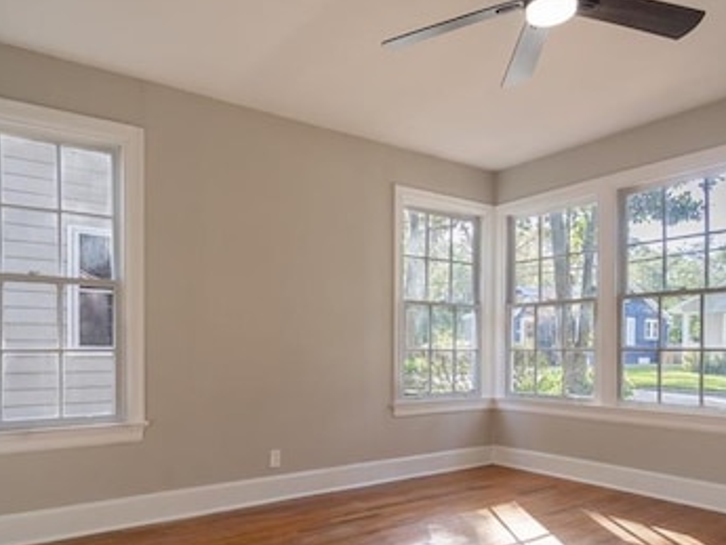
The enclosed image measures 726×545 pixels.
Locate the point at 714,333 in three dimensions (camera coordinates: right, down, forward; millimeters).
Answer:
(2467, 443, 4043)

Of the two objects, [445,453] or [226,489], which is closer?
[226,489]

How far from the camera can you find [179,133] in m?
3.94

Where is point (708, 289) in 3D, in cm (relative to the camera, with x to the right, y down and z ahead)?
(244, 14, 410)

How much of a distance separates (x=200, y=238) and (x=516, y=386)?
3.23 m

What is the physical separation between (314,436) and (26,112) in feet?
9.26

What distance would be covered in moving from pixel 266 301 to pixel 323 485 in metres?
1.47

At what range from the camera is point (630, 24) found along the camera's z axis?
2573 millimetres

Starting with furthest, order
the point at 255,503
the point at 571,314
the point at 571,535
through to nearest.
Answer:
the point at 571,314 > the point at 255,503 > the point at 571,535

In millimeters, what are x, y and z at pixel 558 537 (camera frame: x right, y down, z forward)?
(1152, 1569, 3281)

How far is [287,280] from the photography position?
4336mm

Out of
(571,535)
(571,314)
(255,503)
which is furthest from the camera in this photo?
(571,314)

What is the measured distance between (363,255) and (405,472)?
1.86 metres

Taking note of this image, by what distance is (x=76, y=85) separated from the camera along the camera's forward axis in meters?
3.62

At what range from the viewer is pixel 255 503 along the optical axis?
13.0ft

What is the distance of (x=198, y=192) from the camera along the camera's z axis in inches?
157

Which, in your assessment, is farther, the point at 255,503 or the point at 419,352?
the point at 419,352

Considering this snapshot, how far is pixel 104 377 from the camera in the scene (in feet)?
11.7

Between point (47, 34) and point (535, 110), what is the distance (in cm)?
312

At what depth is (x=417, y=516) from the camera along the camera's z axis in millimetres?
3699

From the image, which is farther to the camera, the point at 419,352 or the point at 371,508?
the point at 419,352

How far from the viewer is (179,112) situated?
13.0ft

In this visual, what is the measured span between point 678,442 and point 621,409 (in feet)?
1.55
